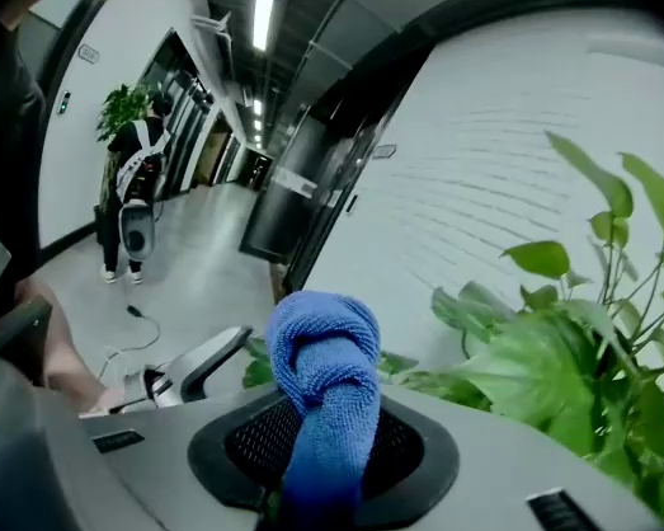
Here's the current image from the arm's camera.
Relative to the camera, the spot at pixel (207,289) is deeper than the cloth at (324,385) by 7.3 feet.
In this image, the depth of the spot at pixel (249,150) is roughly 16.7 feet.
Looking through the camera, the spot at pixel (285,161) is about 10.1 feet away.
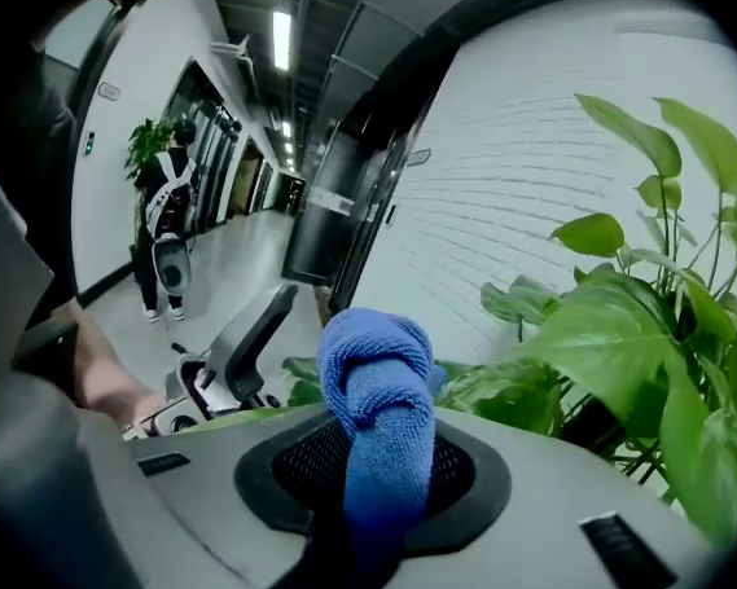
Relative to the camera, the spot at pixel (332,141) is deeper than the spot at pixel (407,448) by 8.9 feet.
In this image, the depth of the spot at pixel (394,249) is roughly 4.5 feet.
Looking through the camera, the spot at pixel (455,146) is about 3.2 feet away.
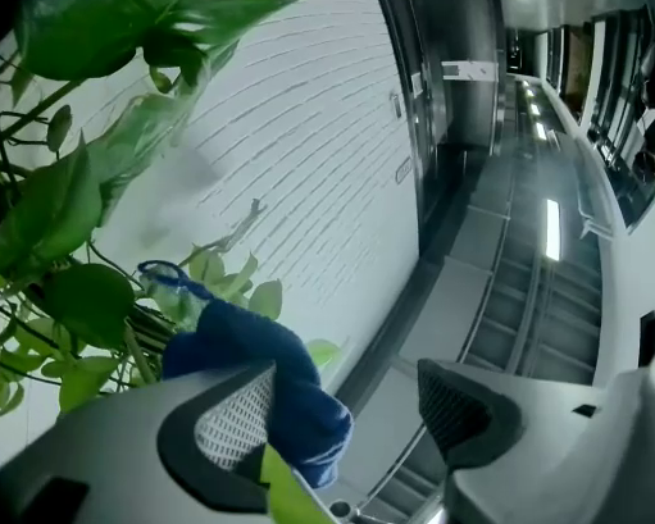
In this image, the depth of the spot at pixel (526,236) is roughly 6.9 feet.
Looking through the camera, the spot at pixel (424,290) is about 7.8 feet away.
